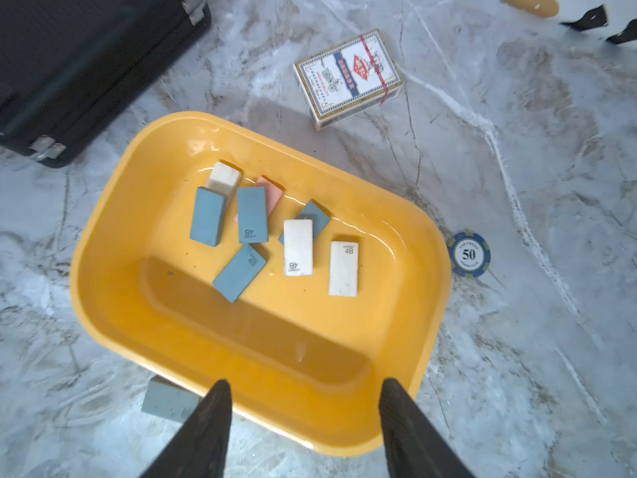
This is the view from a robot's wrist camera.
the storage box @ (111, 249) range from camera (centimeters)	20
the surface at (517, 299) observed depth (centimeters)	26
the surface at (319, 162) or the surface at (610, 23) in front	surface at (319, 162)
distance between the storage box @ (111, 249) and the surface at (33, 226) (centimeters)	12
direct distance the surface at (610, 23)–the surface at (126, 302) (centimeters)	53
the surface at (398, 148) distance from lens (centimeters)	27
